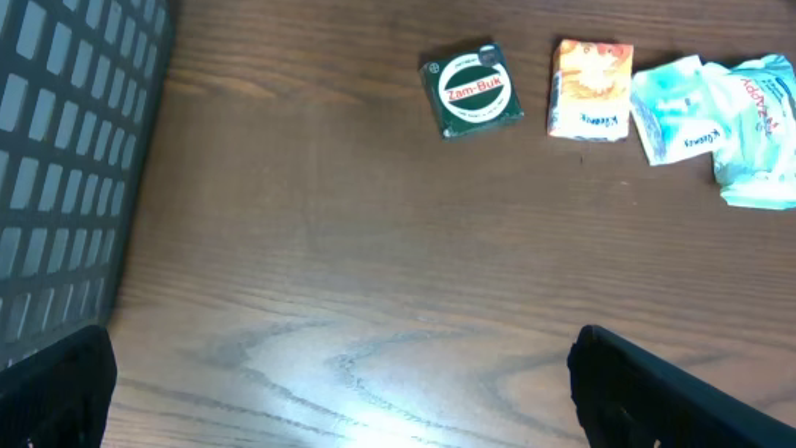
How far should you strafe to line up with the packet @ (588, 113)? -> 7.6 inches to the right
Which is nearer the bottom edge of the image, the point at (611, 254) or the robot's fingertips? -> the robot's fingertips
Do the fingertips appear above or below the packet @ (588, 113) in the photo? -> below
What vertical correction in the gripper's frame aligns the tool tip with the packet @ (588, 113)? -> 1.5 inches down
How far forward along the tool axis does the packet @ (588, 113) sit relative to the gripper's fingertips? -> 11.0 inches
